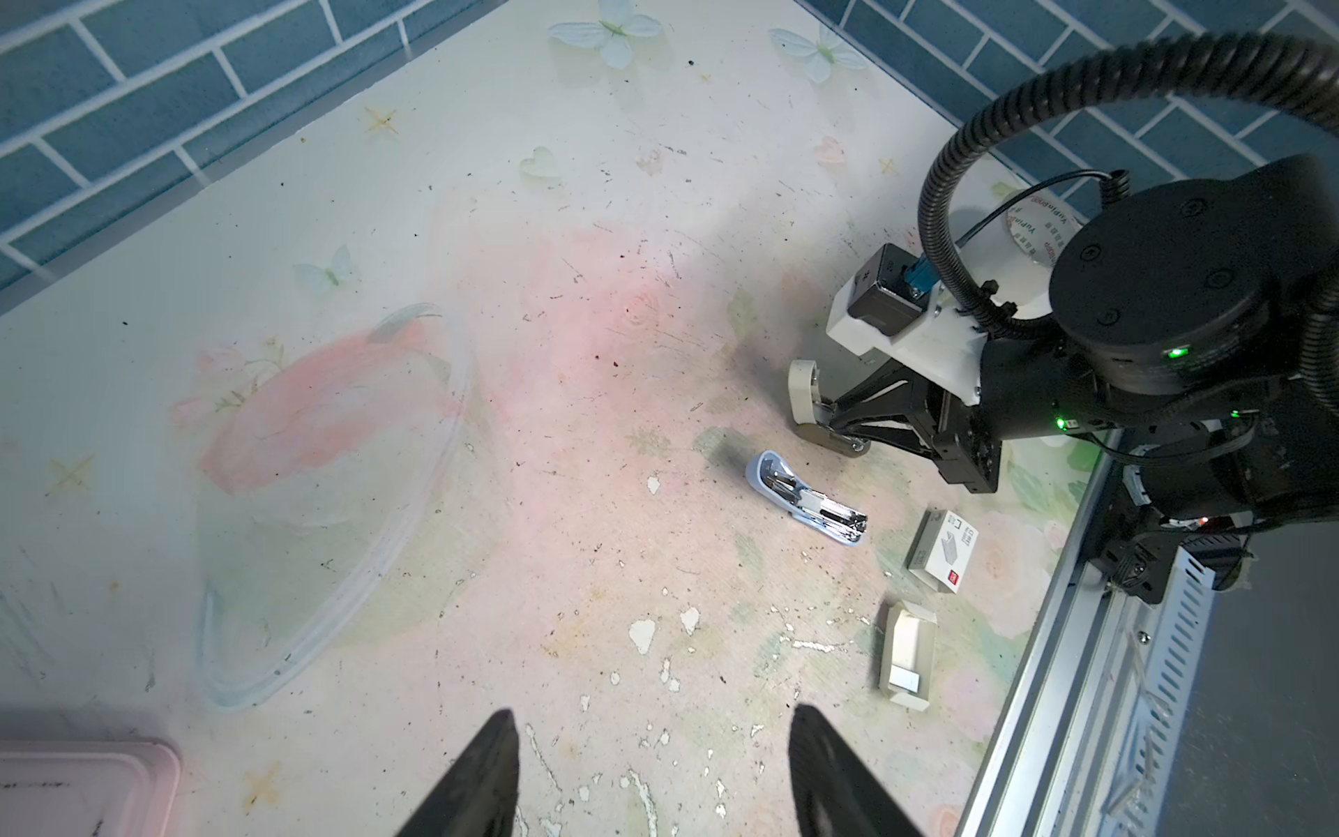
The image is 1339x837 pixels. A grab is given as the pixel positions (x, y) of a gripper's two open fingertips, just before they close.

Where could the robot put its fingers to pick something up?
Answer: [[769, 520], [794, 458]]

